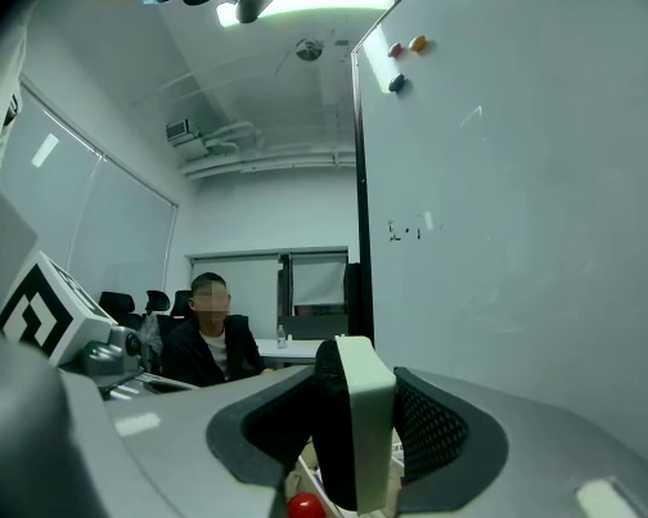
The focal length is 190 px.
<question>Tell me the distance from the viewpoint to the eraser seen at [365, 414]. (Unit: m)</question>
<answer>It's roughly 0.07 m from the lens.</answer>
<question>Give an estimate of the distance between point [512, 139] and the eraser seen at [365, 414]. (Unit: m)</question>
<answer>It comes to 0.20 m.</answer>
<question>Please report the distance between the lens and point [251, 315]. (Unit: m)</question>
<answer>It's roughly 2.25 m from the lens.</answer>
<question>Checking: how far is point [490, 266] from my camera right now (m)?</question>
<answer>0.10 m from the camera.</answer>
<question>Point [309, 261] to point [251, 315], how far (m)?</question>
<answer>Close to 0.95 m.</answer>
